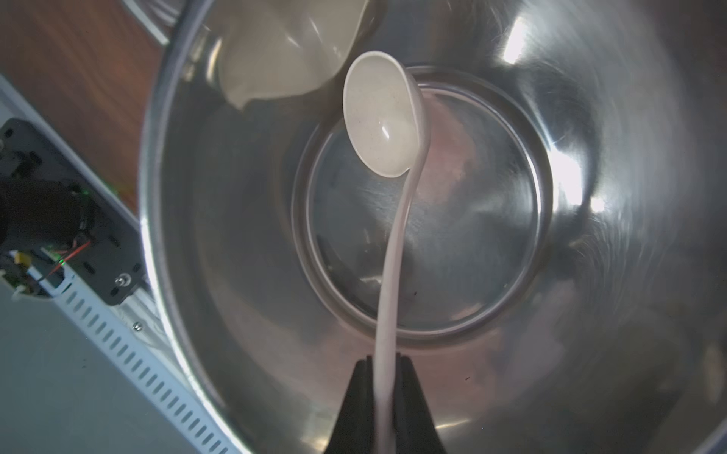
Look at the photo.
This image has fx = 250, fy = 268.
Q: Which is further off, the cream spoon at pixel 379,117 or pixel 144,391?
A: pixel 144,391
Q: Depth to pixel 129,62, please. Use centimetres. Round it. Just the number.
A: 28
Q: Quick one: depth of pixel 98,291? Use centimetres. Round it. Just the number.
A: 28
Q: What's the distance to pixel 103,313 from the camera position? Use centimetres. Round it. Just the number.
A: 29
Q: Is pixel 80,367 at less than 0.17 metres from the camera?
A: no
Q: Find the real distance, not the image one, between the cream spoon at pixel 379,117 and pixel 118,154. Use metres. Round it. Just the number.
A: 0.31
